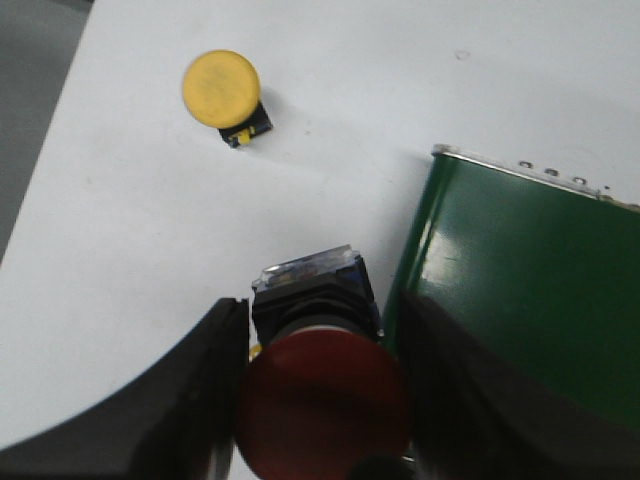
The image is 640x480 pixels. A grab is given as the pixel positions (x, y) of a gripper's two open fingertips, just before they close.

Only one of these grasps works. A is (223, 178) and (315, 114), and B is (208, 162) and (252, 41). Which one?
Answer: B

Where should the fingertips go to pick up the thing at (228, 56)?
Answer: [[189, 137], [275, 65]]

